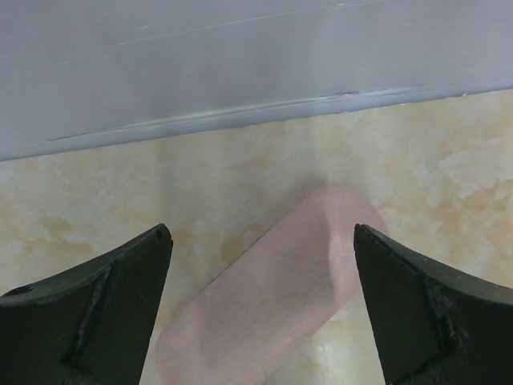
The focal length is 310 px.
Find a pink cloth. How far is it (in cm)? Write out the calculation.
Position in the image: (287, 285)
Opposite edges: (236, 260), (308, 337)
Size in the image = sqrt((308 - 236)^2 + (337 - 260)^2) = 105 px
Physical size ≈ 5.8 cm
Distance from the camera = focal length * physical size / size in the image = 310 * 5.8 / 105 = 17.1 cm
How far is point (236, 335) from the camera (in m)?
0.17
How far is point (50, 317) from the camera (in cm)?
6.6
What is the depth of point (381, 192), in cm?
21.3
